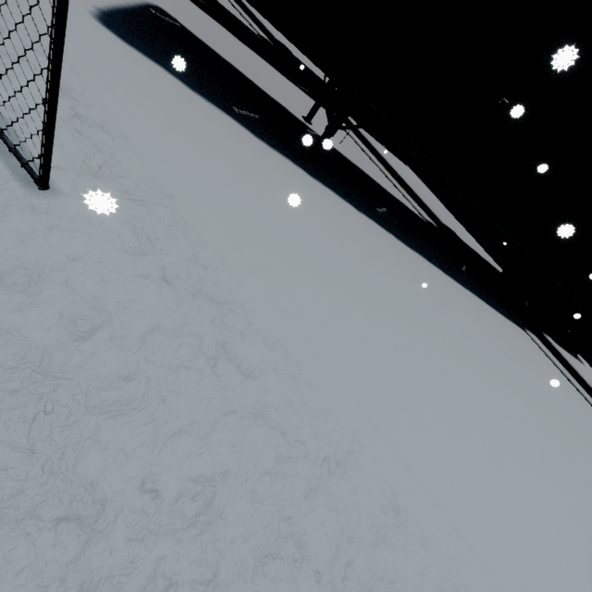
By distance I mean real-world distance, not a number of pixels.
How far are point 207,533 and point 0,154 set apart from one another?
258cm

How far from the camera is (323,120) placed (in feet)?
28.7

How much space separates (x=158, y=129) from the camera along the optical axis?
11.0 ft

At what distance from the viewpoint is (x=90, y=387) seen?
1.48m

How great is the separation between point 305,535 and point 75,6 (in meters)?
6.23

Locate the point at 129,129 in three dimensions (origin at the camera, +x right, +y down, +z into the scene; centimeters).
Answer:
(-171, -171, 304)

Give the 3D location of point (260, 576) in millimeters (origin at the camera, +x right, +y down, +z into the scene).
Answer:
(-176, 1389, 1465)

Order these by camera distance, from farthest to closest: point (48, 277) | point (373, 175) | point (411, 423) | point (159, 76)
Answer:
point (373, 175), point (159, 76), point (411, 423), point (48, 277)

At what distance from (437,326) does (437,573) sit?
137 inches

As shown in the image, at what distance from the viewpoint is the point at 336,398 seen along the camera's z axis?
2623 mm

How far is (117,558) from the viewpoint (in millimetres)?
1200

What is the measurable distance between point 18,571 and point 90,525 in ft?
0.72

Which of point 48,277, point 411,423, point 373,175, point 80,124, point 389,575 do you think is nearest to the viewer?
point 48,277

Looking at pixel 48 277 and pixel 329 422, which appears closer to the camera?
pixel 48 277

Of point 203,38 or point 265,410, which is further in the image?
point 203,38

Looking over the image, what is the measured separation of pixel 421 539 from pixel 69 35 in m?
6.02

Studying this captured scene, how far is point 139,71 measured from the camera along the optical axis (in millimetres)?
3844

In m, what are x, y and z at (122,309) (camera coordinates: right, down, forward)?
(-1.06, 0.08, 1.81)

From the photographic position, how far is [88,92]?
290 cm

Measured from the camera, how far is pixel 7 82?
2264 millimetres

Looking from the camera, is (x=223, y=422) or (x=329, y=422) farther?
(x=329, y=422)

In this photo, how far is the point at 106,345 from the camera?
1643 millimetres

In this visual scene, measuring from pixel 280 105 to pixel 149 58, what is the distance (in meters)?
3.36
